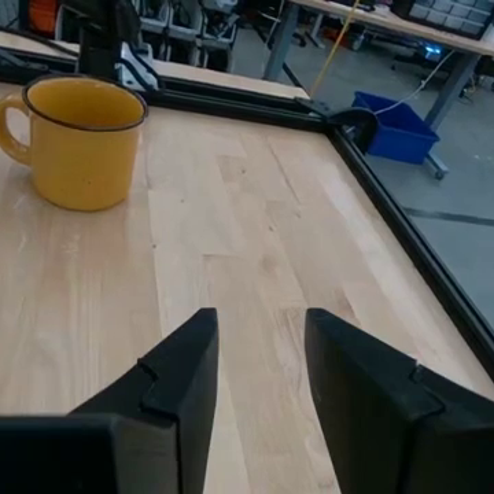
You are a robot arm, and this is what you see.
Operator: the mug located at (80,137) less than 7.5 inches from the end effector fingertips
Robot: No.
